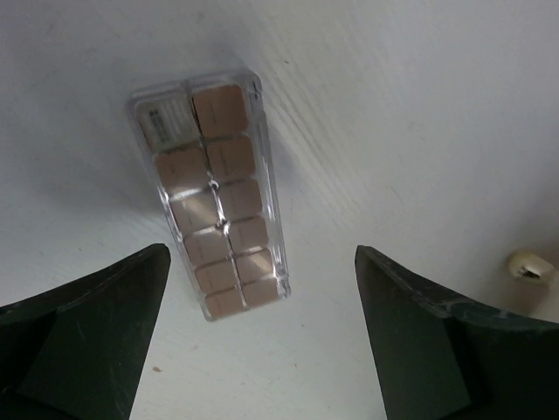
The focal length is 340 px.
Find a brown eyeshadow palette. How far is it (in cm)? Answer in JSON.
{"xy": [201, 129], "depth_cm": 12.6}
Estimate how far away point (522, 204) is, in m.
0.217
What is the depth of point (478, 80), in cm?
15.6
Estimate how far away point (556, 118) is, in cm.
18.3
